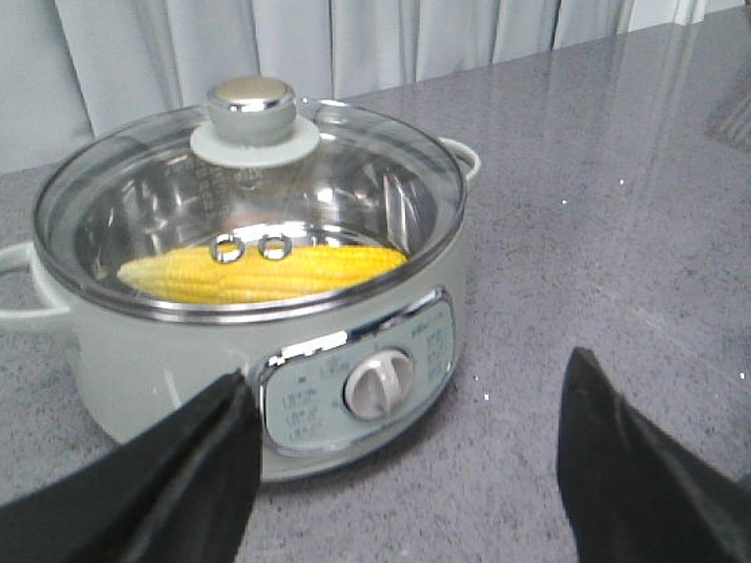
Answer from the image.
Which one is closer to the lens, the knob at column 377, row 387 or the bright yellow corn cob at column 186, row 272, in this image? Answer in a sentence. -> The knob is in front.
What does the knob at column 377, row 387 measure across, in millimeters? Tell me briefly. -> Maybe 38 millimetres.
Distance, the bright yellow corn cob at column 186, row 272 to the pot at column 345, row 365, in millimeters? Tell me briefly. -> Just about 145 millimetres.
